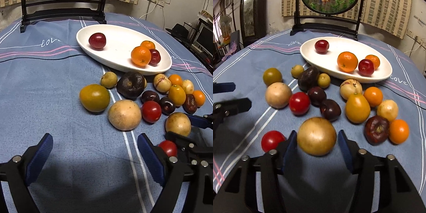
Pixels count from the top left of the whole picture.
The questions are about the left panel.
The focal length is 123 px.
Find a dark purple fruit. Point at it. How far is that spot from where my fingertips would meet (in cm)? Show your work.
Where the fingertips would meet: pixel (94, 132), depth: about 13.1 cm
Dark purple fruit: pixel (131, 87), depth: about 18.6 cm
Ahead = object depth - fingertip depth = 18.6 - 13.1 = 5.5 cm
Right of the fingertips: about 5.9 cm
Down from the fingertips: about -5.6 cm
Total distance = sqrt(ahead^2 + right^2 + down^2) = sqrt(5.5^2 + 5.9^2 + (-5.6)^2) = 9.8 cm
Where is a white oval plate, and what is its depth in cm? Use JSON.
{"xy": [120, 34], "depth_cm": 35.3}
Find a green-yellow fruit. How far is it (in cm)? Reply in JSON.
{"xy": [94, 97], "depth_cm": 15.4}
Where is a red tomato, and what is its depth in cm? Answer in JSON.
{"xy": [168, 148], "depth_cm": 12.5}
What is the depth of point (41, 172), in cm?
11.0
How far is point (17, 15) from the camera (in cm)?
77.1
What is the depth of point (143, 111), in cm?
16.5
